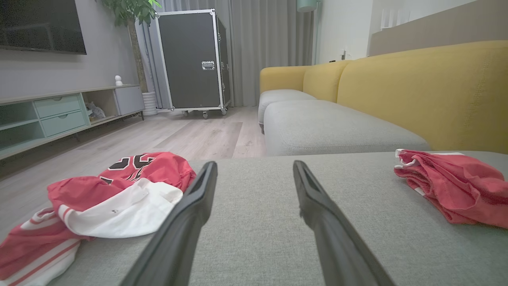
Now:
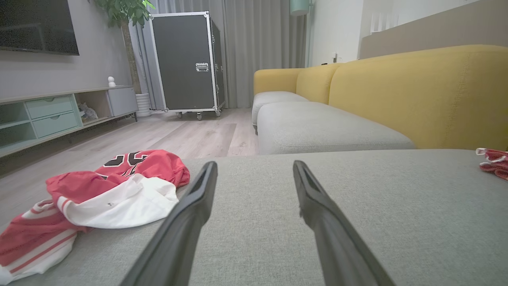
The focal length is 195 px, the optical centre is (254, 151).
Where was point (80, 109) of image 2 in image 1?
[87, 108]
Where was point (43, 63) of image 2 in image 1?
[51, 62]
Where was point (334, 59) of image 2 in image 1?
[342, 56]
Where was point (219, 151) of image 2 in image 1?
[225, 150]
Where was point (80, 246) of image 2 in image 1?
[83, 257]
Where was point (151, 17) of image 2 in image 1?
[157, 16]
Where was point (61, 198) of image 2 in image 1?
[62, 206]
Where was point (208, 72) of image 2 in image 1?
[214, 70]
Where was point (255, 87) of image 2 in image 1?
[261, 86]
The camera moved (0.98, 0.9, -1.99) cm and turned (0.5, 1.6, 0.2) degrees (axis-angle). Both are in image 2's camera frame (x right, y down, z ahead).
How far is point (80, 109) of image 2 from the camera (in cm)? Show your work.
Match in image 1: (87, 108)
Lens distortion: too large to triangulate
Depth ≈ 207.6 cm
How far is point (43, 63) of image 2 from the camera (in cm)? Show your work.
Match in image 1: (51, 62)
Lens distortion: too large to triangulate
Depth ≈ 175.4 cm
